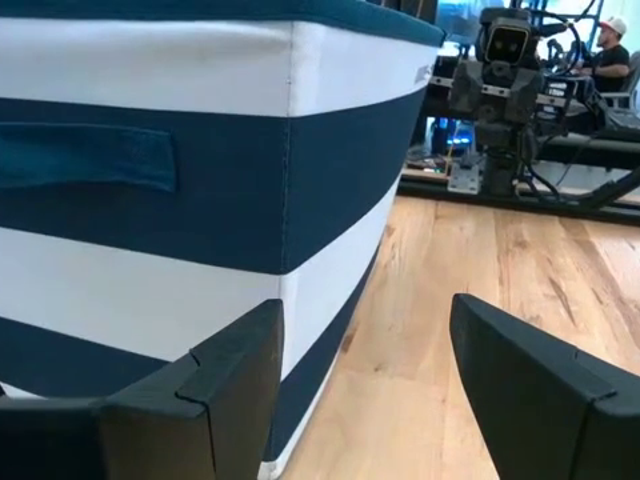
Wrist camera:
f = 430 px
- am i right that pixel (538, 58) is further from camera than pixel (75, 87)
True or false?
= True
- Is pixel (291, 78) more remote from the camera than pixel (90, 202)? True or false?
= False
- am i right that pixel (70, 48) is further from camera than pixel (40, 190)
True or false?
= False
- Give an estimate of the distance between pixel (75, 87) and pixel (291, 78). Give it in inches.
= 3
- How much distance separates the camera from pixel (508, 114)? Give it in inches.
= 22
